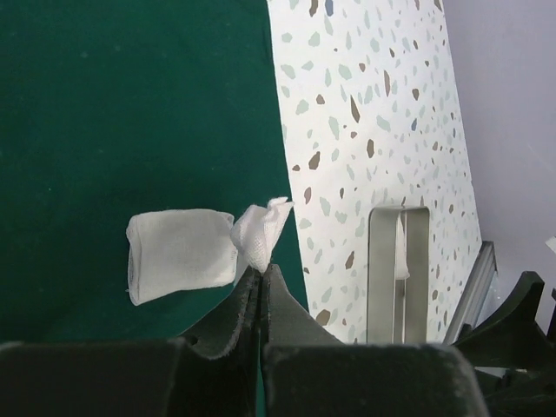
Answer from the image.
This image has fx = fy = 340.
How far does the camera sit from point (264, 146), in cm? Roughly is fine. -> 24cm
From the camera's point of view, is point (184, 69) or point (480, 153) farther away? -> point (480, 153)
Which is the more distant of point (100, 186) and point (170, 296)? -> point (170, 296)
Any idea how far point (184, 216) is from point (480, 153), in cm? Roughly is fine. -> 57cm
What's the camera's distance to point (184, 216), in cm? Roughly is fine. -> 19cm
